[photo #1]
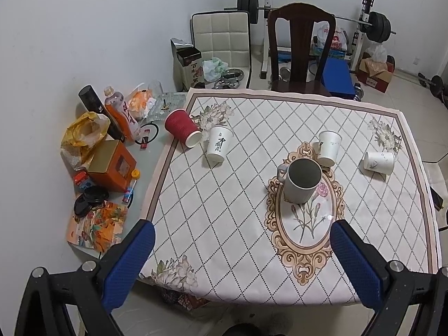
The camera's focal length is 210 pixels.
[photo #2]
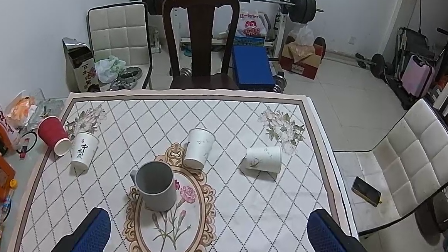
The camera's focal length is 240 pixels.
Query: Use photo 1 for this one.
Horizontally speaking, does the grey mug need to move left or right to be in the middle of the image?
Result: left
